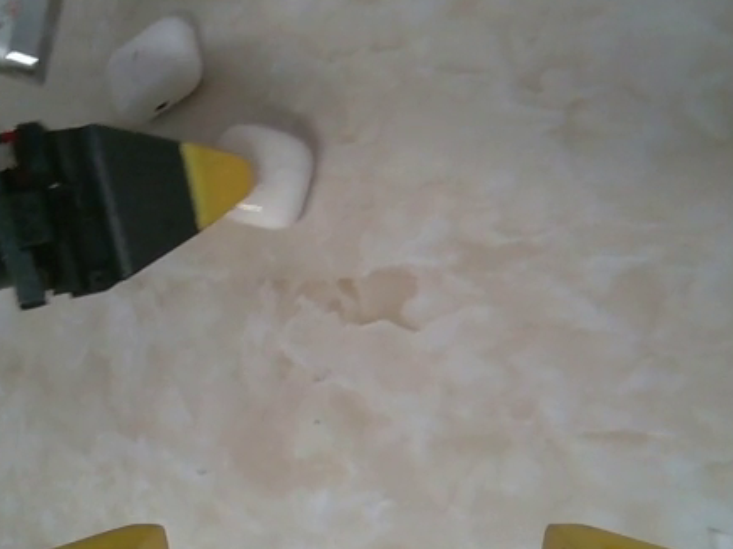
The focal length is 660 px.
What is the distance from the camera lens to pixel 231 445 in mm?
319

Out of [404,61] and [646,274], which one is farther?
[404,61]

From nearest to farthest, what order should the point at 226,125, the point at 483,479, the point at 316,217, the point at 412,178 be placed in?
the point at 483,479 < the point at 412,178 < the point at 316,217 < the point at 226,125

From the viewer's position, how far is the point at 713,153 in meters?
0.24

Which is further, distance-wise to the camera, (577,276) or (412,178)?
(412,178)

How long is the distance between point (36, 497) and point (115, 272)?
0.20m

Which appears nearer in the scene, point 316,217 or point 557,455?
point 557,455

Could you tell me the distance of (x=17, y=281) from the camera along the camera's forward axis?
9.24 inches

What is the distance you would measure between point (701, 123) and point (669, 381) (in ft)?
0.31

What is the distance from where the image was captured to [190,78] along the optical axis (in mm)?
352

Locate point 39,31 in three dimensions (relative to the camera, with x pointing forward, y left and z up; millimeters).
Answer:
(244, 121, 90)

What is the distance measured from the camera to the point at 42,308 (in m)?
0.40

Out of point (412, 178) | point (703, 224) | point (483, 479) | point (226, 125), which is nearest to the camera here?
point (703, 224)

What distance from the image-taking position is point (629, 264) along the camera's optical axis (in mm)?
248

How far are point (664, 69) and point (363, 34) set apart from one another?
136mm

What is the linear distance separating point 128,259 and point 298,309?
8.4 cm

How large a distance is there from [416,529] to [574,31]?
213mm

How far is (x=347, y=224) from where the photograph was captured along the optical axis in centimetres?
30.7

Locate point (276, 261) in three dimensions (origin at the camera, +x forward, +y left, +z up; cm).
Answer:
(32.3, 4.4, 0.6)

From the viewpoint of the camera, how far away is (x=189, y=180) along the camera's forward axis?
0.875ft

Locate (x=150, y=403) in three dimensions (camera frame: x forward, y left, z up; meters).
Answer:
(0.347, 0.115, -0.069)

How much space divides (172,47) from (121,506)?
246 millimetres

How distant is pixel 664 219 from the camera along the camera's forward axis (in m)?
0.24
